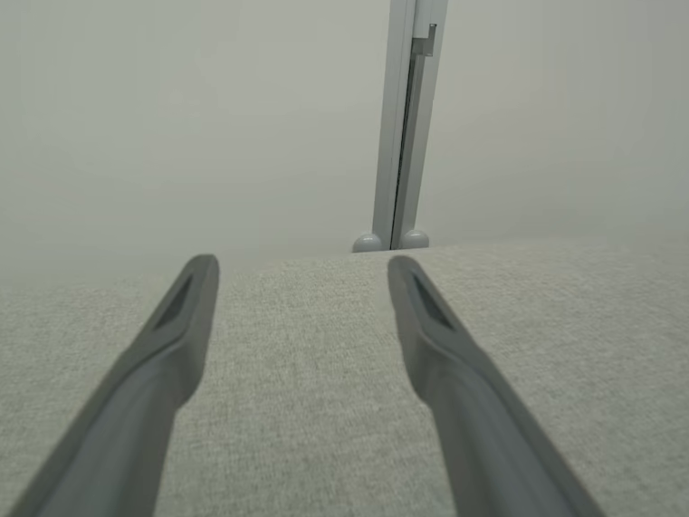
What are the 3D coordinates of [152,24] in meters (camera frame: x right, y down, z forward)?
(-0.195, -0.238, 0.425)

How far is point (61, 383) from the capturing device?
0.562ft

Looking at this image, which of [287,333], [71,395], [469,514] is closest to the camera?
[469,514]

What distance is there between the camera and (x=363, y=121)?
1.744 feet

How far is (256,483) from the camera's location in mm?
136

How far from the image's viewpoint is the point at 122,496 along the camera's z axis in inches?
2.30

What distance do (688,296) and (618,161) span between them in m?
0.485

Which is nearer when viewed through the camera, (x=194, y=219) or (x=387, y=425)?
(x=387, y=425)

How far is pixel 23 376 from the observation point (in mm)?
174

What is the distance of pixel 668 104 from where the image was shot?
0.634 meters

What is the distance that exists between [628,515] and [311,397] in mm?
103

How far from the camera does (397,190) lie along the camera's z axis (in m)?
0.602

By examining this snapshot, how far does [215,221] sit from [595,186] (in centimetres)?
54.8

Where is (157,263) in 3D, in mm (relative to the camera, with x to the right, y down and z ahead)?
(-234, 7, 541)

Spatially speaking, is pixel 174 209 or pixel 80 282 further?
pixel 174 209

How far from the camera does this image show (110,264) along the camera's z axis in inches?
20.78

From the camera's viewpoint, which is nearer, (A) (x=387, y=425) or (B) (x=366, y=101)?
(A) (x=387, y=425)

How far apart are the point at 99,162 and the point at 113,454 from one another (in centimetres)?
49.7

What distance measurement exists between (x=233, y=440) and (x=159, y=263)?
17.38 inches

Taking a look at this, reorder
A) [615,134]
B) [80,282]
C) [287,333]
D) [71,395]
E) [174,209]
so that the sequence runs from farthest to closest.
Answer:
[615,134] > [174,209] > [80,282] > [287,333] > [71,395]

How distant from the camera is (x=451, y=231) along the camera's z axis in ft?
2.107

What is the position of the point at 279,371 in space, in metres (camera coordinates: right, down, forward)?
(-0.027, 0.046, 0.182)

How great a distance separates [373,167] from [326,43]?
0.521 feet
